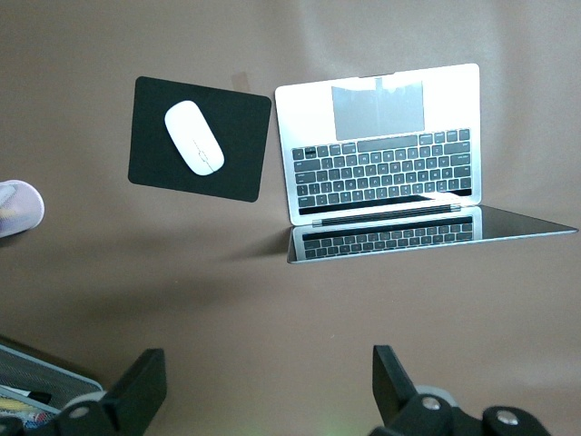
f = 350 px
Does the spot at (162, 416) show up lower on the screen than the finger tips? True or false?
True.

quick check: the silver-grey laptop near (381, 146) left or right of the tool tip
That's right.

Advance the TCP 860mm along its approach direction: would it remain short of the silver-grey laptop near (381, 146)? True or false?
false

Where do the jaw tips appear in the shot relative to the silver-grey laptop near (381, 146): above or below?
In the shot, the jaw tips are below the silver-grey laptop near (381, 146).

